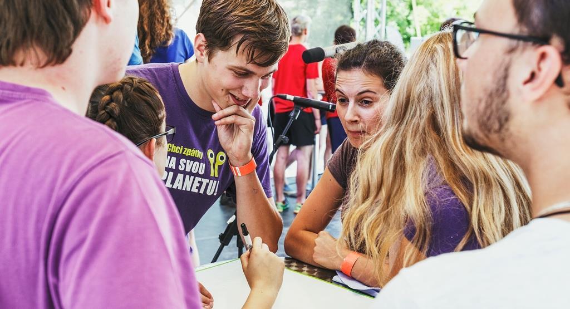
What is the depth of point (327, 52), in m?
1.95
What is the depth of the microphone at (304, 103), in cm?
212.5
